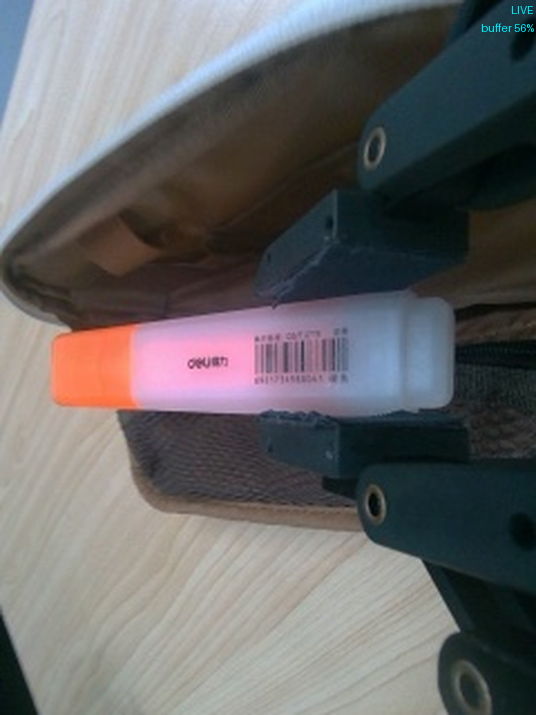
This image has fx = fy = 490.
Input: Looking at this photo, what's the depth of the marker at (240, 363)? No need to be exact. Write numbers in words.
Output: ten centimetres
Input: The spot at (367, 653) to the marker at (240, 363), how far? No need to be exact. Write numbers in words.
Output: seventeen centimetres
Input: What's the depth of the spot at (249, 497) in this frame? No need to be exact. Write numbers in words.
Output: nineteen centimetres
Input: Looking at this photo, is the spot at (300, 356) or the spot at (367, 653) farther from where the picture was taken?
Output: the spot at (367, 653)
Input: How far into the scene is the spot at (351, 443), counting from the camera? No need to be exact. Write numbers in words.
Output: seven centimetres
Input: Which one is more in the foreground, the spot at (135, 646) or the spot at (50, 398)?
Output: the spot at (135, 646)
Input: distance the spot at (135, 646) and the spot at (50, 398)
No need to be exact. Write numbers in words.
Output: nineteen centimetres
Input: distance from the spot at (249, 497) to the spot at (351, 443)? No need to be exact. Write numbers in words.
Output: thirteen centimetres
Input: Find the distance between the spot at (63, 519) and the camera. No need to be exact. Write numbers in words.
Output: thirty-seven centimetres
